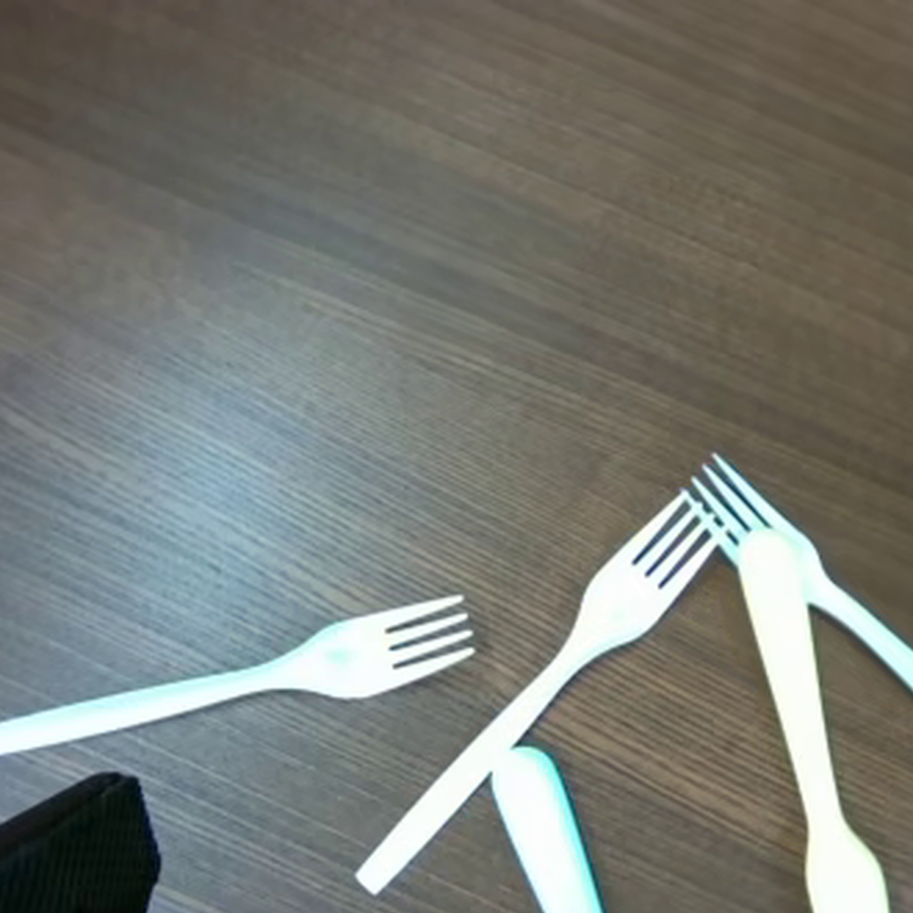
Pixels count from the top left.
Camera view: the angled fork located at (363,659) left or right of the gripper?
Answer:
left
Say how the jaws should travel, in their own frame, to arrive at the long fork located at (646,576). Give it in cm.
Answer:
right: 2.3 cm, down: 9.7 cm, forward: 21.1 cm
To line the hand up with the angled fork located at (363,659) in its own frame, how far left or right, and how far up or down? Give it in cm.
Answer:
left: 7.5 cm, down: 11.3 cm
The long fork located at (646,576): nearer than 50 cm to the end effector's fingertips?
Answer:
yes
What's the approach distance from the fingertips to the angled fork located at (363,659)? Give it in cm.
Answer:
18.2 cm
